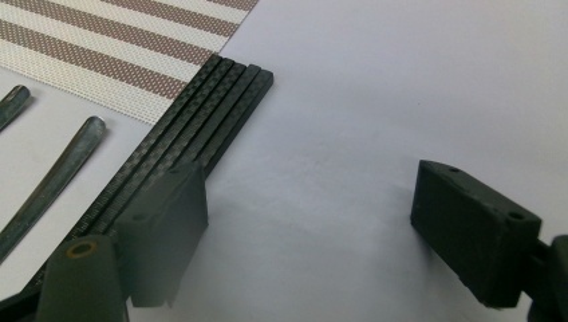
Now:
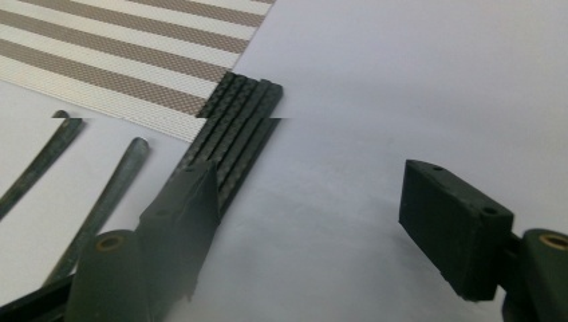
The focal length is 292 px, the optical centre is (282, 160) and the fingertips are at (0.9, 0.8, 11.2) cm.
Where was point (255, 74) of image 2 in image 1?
[243, 59]
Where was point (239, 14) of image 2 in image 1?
out of view
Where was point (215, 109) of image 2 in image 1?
[196, 93]
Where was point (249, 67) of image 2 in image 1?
[237, 53]
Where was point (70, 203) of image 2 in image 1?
[5, 187]
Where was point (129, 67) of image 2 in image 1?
[100, 43]
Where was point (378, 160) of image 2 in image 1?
[366, 154]
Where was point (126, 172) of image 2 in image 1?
[77, 155]
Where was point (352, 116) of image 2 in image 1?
[344, 108]
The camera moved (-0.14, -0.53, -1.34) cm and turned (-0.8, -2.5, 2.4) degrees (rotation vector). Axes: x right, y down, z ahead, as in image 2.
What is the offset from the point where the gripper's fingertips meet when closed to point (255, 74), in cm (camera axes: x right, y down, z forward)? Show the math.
In image 1: (243, 59)
Lens distortion: small
With the camera's turn undone = (243, 59) rotated by (0.8, 2.5, -2.4) degrees = (251, 56)
Parallax in y = 56 - 74 = -18 px
Pixels from centre = 56 - 160 = -104 px
Depth = (focal length * move down - pixels from centre * move ahead) / parallax = (292 * (-0.53) - (-104) * (-1.34)) / (-18) = (-154.76 - 139.36) / (-18) = -294.12 / (-18) = 16.3 cm
Right of the camera = (x - centre x) * depth / focal length = (255 - 282) * 16.3 / 292 = -1.5 cm
Down from the camera = (y - centre y) * depth / focal length = (74 - 160) * 16.3 / 292 = -4.8 cm
From the fingertips = (right, down, depth) - fingertips = (-1.5, -4.8, 16.3) - (0.9, 0.8, 11.2) = (-2.4, -5.6, 5.1) cm
Between the fingers? no
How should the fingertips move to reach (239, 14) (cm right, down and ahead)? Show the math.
In image 1: out of view, so can't triangulate
Depth ~ 17.8 cm
Right of the camera = (x - centre x) * depth / focal length = (239 - 282) * 17.8 / 292 = -2.6 cm
Down from the camera = (y - centre y) * depth / focal length = (14 - 160) * 17.8 / 292 = -8.9 cm
From the fingertips = (right, down, depth) - fingertips = (-2.6, -8.9, 17.8) - (0.9, 0.8, 11.2) = (-3.5, -9.7, 6.6) cm
Between the fingers? no
